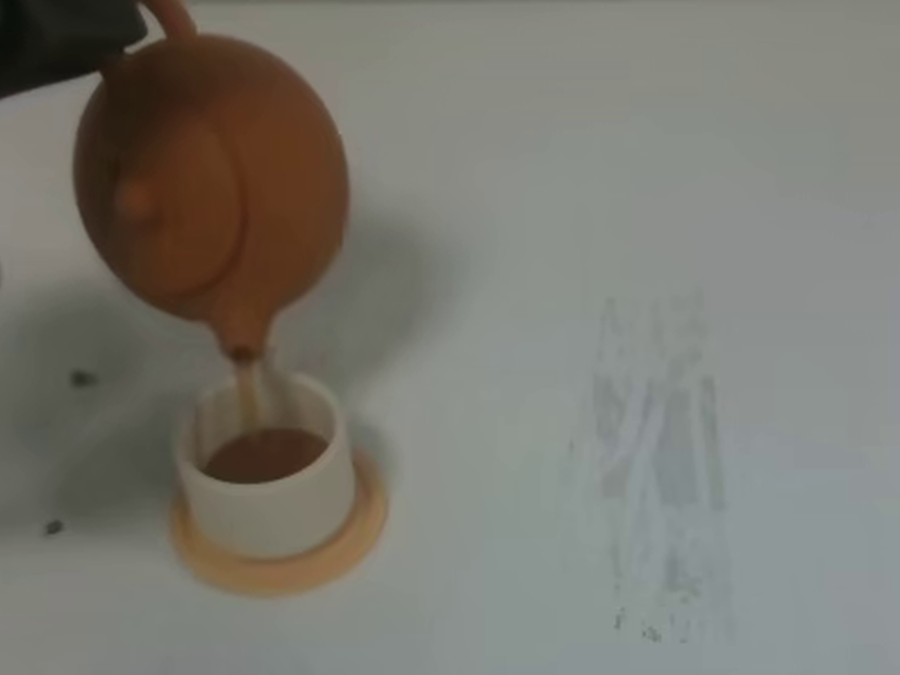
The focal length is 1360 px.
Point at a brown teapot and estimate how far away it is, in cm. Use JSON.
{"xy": [207, 148], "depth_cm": 34.6}
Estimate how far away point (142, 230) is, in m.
0.36
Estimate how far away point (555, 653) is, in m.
0.43
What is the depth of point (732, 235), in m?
0.57
